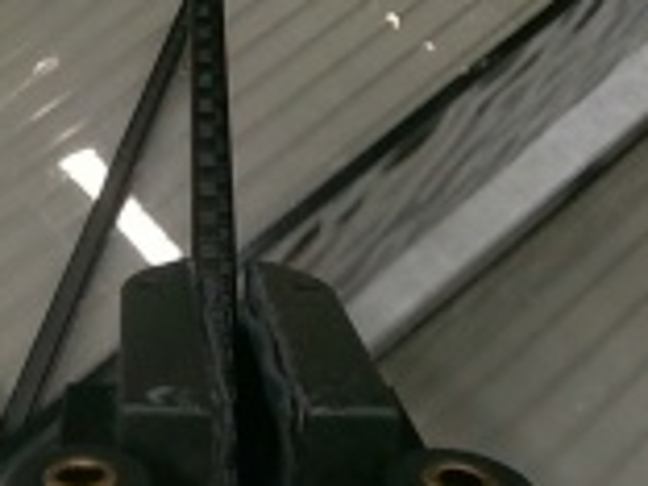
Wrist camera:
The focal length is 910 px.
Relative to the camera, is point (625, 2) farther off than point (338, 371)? yes
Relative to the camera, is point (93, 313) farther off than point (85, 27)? no
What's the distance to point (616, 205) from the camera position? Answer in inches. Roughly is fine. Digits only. 9
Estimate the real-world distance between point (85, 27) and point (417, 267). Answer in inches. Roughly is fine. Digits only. 4
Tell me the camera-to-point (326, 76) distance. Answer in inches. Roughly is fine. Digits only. 10
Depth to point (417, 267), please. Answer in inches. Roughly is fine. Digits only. 9
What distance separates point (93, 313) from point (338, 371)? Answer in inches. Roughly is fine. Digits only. 5
